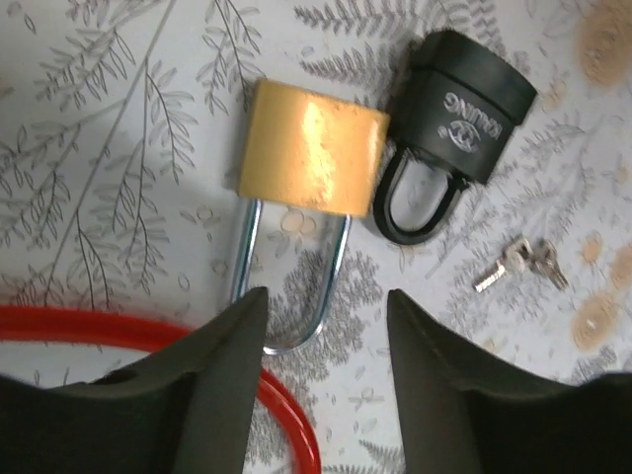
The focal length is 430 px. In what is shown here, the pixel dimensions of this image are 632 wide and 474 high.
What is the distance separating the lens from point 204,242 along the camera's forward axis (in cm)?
17.7

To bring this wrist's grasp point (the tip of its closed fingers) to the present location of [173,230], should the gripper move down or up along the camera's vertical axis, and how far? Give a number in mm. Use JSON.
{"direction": "up", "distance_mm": 23}

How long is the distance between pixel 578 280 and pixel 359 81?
191mm

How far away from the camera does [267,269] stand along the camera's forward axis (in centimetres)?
18.8

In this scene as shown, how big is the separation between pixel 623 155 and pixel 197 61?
0.245 metres

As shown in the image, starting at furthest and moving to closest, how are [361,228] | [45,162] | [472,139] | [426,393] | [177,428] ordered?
[361,228] → [472,139] → [45,162] → [426,393] → [177,428]

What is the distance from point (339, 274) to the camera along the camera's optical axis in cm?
19.9

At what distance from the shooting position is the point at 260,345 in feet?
0.437

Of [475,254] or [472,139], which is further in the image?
[475,254]

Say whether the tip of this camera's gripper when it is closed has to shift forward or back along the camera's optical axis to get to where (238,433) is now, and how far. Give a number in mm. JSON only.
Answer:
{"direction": "back", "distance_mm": 46}

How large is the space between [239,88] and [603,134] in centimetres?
20.7

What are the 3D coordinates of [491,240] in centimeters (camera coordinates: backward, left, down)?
(-22.7, -9.5, 0.2)

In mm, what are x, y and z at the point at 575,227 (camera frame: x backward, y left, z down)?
(-246, -155, -6)

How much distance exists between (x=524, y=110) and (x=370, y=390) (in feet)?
0.514

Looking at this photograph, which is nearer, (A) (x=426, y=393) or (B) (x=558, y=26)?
(A) (x=426, y=393)

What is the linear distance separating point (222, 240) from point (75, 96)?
7.3cm

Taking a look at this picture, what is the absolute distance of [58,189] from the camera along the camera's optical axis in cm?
15.5

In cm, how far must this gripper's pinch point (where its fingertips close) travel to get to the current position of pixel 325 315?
5.6

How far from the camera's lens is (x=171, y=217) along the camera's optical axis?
0.170m

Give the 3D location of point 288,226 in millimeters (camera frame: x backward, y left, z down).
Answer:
(-187, 12, -4)

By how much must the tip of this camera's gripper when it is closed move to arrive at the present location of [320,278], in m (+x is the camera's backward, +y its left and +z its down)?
(-0.049, 0.002, -0.001)

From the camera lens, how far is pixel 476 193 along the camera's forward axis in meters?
0.216

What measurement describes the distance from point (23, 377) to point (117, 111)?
108 mm

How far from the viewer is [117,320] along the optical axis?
0.538ft

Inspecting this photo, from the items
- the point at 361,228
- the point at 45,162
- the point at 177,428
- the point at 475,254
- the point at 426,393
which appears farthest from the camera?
the point at 475,254

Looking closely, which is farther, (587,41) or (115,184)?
(587,41)

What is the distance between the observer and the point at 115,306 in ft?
0.561
